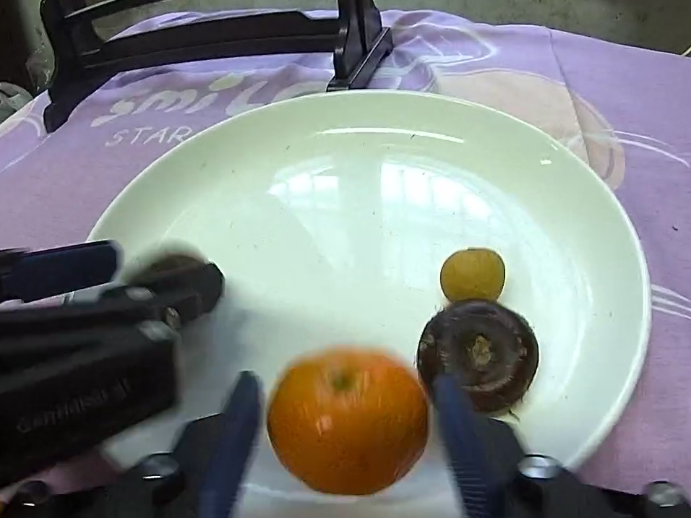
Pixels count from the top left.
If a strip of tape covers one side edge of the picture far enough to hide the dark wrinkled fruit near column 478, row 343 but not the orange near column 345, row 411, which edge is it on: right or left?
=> Right.
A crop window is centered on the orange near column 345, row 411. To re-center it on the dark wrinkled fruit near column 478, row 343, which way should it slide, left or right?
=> Right.
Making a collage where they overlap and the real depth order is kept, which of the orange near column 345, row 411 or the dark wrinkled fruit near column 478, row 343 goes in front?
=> The orange.
